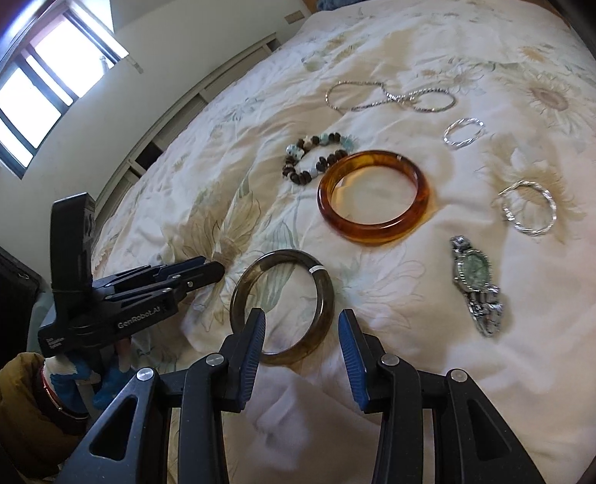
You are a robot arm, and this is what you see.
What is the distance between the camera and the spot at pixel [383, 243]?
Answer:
13.5 centimetres
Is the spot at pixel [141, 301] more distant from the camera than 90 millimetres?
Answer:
Yes
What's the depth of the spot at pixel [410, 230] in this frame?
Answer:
12.9 centimetres
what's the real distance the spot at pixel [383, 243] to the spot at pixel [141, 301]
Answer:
15.9 centimetres
